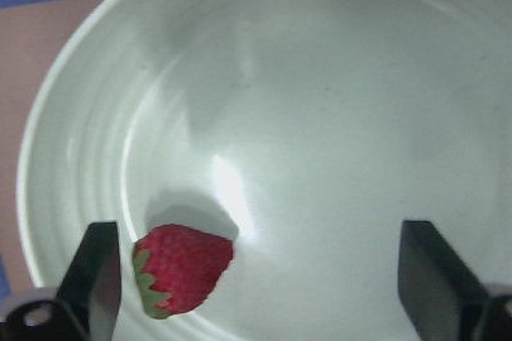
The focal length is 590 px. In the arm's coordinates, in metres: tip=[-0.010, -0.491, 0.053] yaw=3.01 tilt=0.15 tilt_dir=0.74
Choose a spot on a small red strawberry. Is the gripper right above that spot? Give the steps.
Small red strawberry: at (180, 262)
Going straight down, the gripper lands at: (267, 170)
Error right in the image: about -0.027 m
Error up in the image: about -0.025 m
Image right, in the arm's axes = (cos(yaw), sin(yaw)) = (cos(3.01), sin(3.01)) = (-0.991, 0.131)
Image up, in the arm's axes = (-sin(yaw), cos(yaw)) = (-0.131, -0.991)
Move = error right * image right + error up * image up = -0.027 * (-0.991, 0.131) + (-0.025) * (-0.131, -0.991) = (0.030, 0.021) m
Target = tip + move = (-0.010, -0.491) + (0.030, 0.021) = (0.020, -0.470) m
Distance to move = sqrt(0.030^2 + 0.021^2) = 0.037 m
Lined up (within 0.02 m)? 0.037 >= 0.02, so no
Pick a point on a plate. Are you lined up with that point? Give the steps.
Plate: at (315, 78)
Going straight down, the gripper lands at: (267, 170)
Error right in the image: about 0.016 m
Error up in the image: about 0.033 m
Image right, in the arm's axes = (cos(yaw), sin(yaw)) = (cos(3.01), sin(3.01)) = (-0.991, 0.131)
Image up, in the arm's axes = (-sin(yaw), cos(yaw)) = (-0.131, -0.991)
Move = error right * image right + error up * image up = 0.016 * (-0.991, 0.131) + 0.033 * (-0.131, -0.991) = (-0.020, -0.031) m
Target = tip + move = (-0.010, -0.491) + (-0.020, -0.031) = (-0.030, -0.522) m
Distance to move = sqrt((-0.020)^2 + (-0.031)^2) = 0.037 m
Lined up (within 0.02 m)? 0.037 >= 0.02, so no
